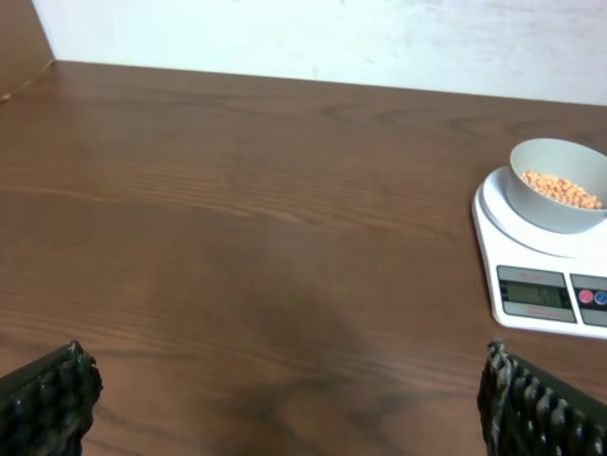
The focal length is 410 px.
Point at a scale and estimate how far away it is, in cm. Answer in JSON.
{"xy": [563, 278], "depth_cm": 40.9}
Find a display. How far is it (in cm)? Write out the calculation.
Pixel: (526, 293)
Edge pixels: (508, 291), (562, 297)
Size in the image = √((562 − 508)² + (297 − 291)²) = 54 px
Actual size ≈ 5.2 cm
Depth = focal length × actual size / size in the image = 410 × 5.2 / 54 = 39.5 cm
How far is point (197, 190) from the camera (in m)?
0.519
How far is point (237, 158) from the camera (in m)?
0.566
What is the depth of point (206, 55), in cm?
72.6
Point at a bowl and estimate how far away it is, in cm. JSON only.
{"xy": [558, 157], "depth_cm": 47.1}
